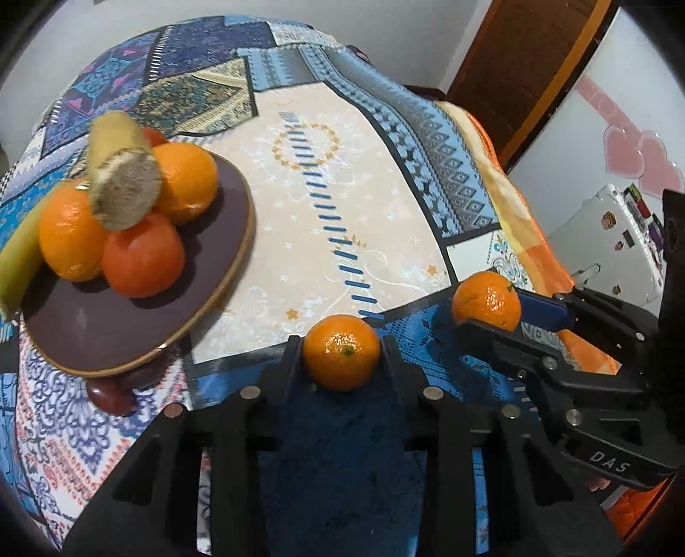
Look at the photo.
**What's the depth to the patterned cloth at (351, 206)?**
Roughly 17cm from the viewpoint.

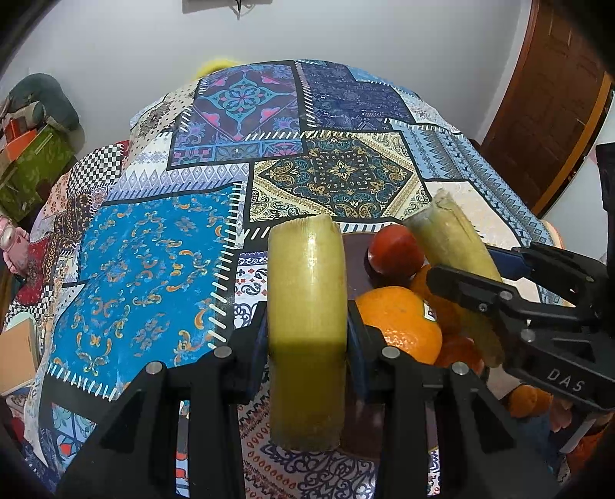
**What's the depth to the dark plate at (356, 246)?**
Roughly 20cm from the viewpoint.

